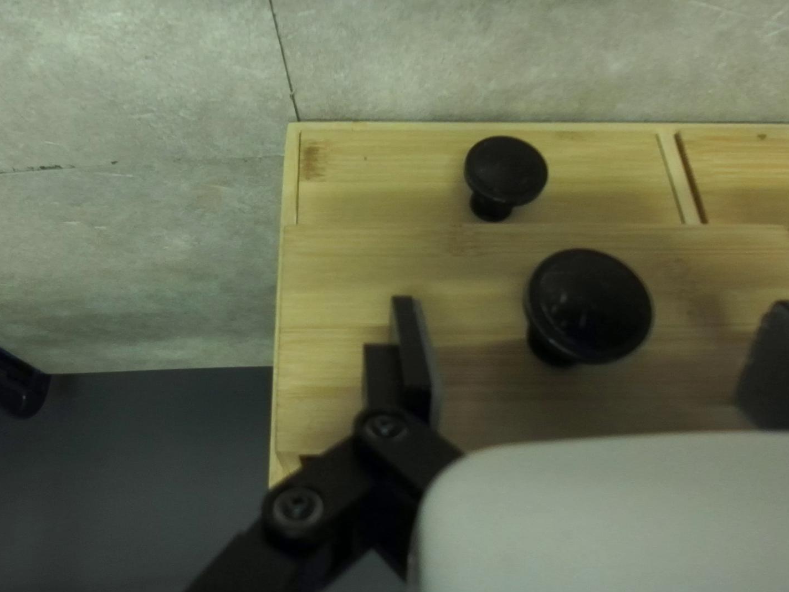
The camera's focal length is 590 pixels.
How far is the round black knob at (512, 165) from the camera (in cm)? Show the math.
Actual size: about 2.9 cm
Edges: (472, 193), (536, 150)
Size in pixels = sqrt((536 - 472)^2 + (193 - 150)^2) = 77 px
Distance from the camera = focal length * actual size / size in pixels = 590 * 2.9 / 77 = 22.2 cm
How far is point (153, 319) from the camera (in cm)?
46.4
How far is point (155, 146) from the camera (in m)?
0.28
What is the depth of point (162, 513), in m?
0.56
